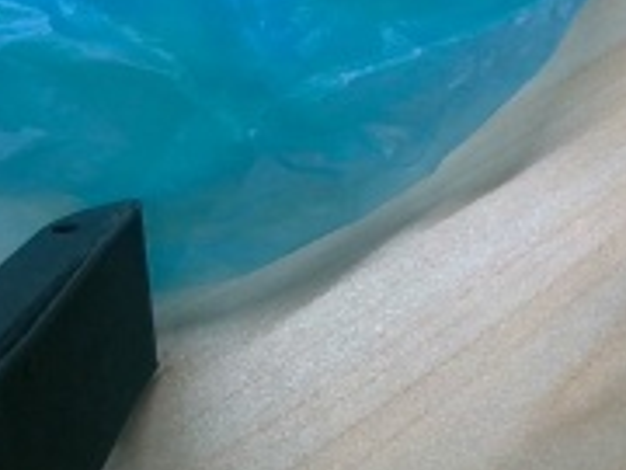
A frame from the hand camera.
> depth of pixel [366, 255] relative to pixel [106, 137], how much more
Report lengths in millimetres. Digits only.
32
> Guess how far pixel [293, 388] is from the lens. Report lengths in millimetres. Digits only.
107
> Is it the case that pixel [81, 203] is closer to the camera than pixel [269, 245]?
yes
> How far is pixel [81, 203] to pixel [269, 245]? Report lengths in millimetres. Digits only.
33
